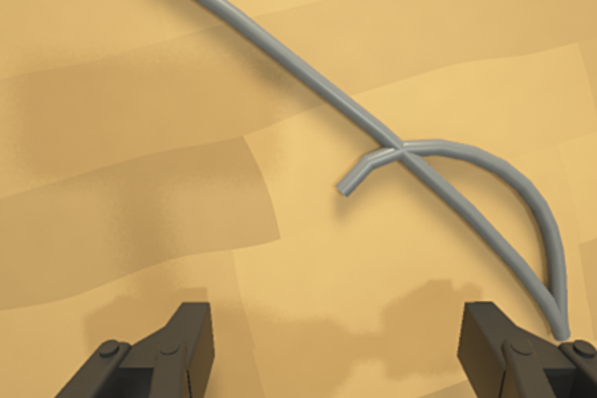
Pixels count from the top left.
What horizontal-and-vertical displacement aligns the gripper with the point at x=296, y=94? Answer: That's 1.2 cm to the left and 6.7 cm up.
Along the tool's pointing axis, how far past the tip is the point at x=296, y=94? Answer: Something like 2.7 cm.
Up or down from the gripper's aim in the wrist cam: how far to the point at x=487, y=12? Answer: Go 9.1 cm up.
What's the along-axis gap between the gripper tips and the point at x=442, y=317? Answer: 1.5 cm in the pointing direction.
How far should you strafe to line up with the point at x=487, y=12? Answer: Probably 4.9 cm to the right.
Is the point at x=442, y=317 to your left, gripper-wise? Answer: No
